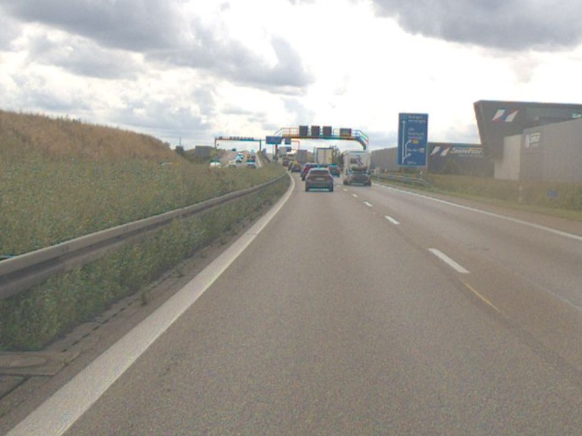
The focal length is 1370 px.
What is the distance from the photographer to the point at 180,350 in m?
11.5

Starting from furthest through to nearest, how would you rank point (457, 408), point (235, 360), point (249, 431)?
point (235, 360) → point (457, 408) → point (249, 431)

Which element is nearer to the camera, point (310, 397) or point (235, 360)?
point (310, 397)

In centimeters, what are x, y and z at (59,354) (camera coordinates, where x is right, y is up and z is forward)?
(-186, -105, 1122)

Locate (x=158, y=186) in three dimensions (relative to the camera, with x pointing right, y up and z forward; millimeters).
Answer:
(-2048, 465, 21445)

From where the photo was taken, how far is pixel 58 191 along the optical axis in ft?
49.6

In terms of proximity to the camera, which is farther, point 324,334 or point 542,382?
point 324,334

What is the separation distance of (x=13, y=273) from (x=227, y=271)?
9.15 m

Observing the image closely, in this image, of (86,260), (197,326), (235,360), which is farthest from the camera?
(86,260)

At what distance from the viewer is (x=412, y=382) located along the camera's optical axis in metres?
10.0

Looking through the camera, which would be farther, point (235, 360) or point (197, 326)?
point (197, 326)

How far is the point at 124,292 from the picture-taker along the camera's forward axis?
631 inches

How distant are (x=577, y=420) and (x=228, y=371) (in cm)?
307

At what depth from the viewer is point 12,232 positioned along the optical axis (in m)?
12.3

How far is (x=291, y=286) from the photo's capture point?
17.6 m

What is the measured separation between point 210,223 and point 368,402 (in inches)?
740

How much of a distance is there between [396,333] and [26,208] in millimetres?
3876

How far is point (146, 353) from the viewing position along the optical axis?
11.3 meters

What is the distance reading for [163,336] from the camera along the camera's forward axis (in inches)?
489

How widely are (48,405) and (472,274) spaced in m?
11.6

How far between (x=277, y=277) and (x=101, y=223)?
449 centimetres

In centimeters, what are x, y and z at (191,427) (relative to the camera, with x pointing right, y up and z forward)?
(-59, -118, 817)

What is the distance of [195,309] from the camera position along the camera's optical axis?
1483 cm
